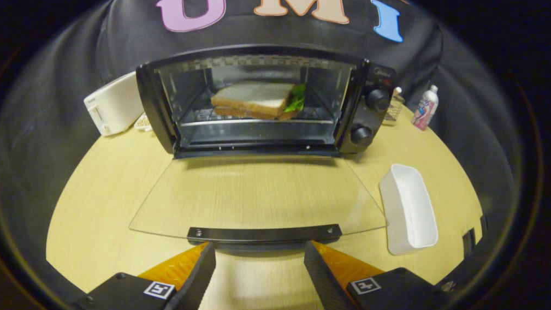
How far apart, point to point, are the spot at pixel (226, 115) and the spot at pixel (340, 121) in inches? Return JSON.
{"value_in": 6.5}
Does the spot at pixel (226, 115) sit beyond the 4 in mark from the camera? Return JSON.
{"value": true}
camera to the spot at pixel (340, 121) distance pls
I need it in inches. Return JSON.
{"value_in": 9.7}
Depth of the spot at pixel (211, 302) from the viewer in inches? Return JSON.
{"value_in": 4.3}
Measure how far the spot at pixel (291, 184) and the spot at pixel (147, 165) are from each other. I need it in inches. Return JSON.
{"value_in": 10.4}
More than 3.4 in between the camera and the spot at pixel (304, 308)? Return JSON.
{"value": true}
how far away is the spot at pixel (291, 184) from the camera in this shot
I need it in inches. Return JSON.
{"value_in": 10.0}
